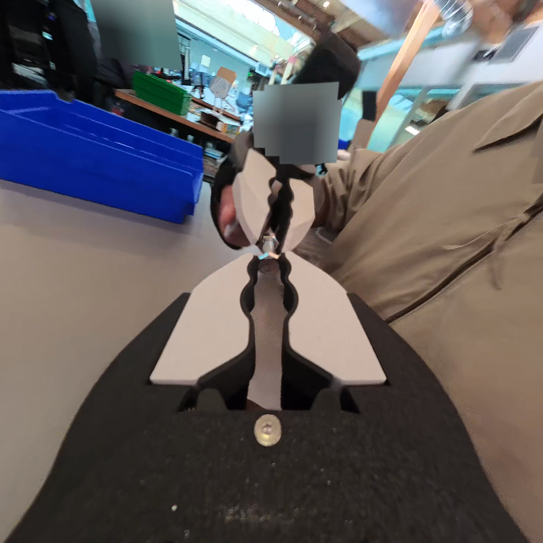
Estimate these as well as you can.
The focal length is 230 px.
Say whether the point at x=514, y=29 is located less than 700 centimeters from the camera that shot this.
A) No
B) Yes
B
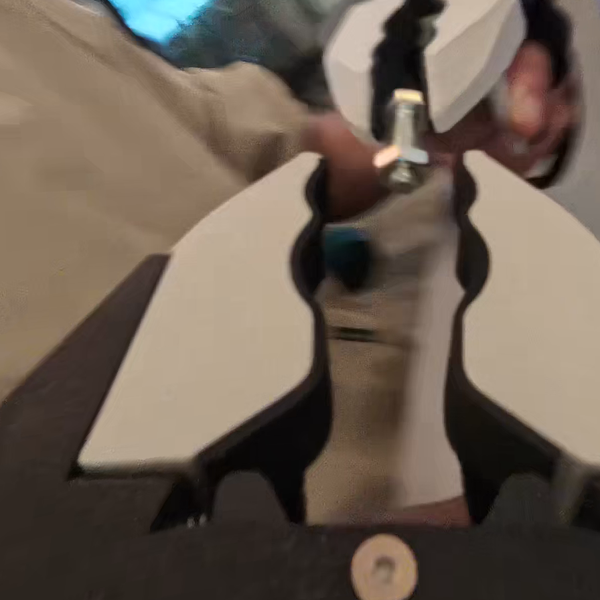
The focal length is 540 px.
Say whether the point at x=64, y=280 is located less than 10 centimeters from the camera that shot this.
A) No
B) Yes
A
